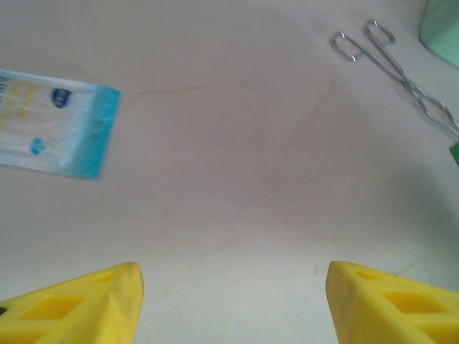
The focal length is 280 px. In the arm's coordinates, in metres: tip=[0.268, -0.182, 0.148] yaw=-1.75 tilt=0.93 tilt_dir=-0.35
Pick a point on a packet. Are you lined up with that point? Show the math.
Packet: pixel (54, 122)
Spot straight below the gripper: (195, 296)
Error right in the picture ≈ -0.127 m
Error up in the picture ≈ 0.135 m
Picture right, in the arm's axes = (cos(yaw), sin(yaw)) = (cos(-1.75), sin(-1.75)) = (-0.178, -0.984)
Picture up, in the arm's axes = (-sin(yaw), cos(yaw)) = (0.984, -0.178)
Move = error right · picture right + error up · picture up = -0.127 · (-0.178, -0.984) + 0.135 · (0.984, -0.178) = (0.155, 0.101) m
New position = tip + move = (0.268, -0.182) + (0.155, 0.101) = (0.423, -0.081) m
Length of the move = √(0.155² + 0.101²) = 0.185 m
Lined up (within 0.02 m)? 0.185 ≥ 0.02, so no
